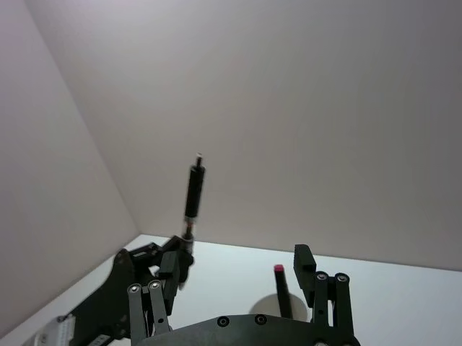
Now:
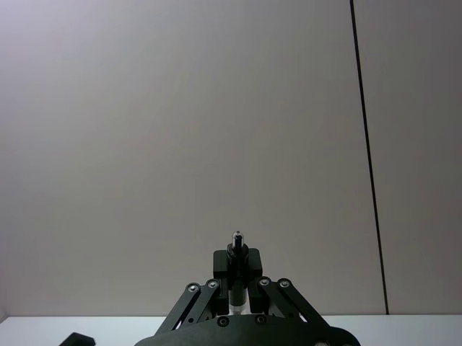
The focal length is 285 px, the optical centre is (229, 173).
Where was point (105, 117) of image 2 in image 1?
[183, 68]
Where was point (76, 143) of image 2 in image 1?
[162, 93]
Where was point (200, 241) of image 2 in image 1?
[265, 181]
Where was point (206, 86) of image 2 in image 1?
[268, 29]
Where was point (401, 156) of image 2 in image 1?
out of view
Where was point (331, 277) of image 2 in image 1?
[393, 223]
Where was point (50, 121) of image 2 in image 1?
[142, 74]
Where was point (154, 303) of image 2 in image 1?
[226, 236]
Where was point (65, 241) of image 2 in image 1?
[157, 178]
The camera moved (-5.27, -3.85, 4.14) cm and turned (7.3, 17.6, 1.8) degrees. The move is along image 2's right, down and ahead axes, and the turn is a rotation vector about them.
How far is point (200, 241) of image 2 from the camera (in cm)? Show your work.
Match in image 1: (265, 181)
Lens distortion: small
With the camera's turn undone = (265, 181) rotated by (-7.3, -17.6, -1.8) degrees = (177, 218)
Shift in x = 177 - 200 = -23 px
Pixels from centre = 177 - 229 = -52 px
Depth = (focal length × move right - pixels from centre × move ahead) / shift = (285 × (-5.27) - (-52) × 4.14) / (-23) = (-1501.95 - (-215.28)) / (-23) = -1286.67 / (-23) = 55.9 cm
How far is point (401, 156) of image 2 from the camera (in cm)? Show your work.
Match in image 1: out of view, so can't triangulate
Depth ≈ 40.9 cm
